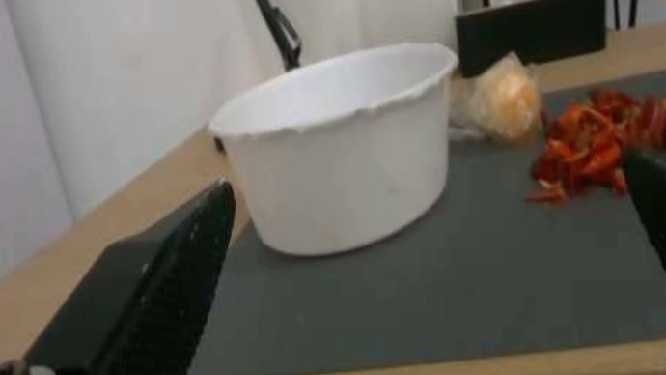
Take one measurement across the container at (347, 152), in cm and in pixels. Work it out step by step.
Physical size ≈ 16.9 cm
Edges: (241, 183), (447, 123)
Apparent size = sqrt((447 - 241)^2 + (183 - 123)^2) = 215 px
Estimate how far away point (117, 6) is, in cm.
92.1
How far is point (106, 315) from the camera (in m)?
0.076
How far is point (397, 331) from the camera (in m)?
0.274
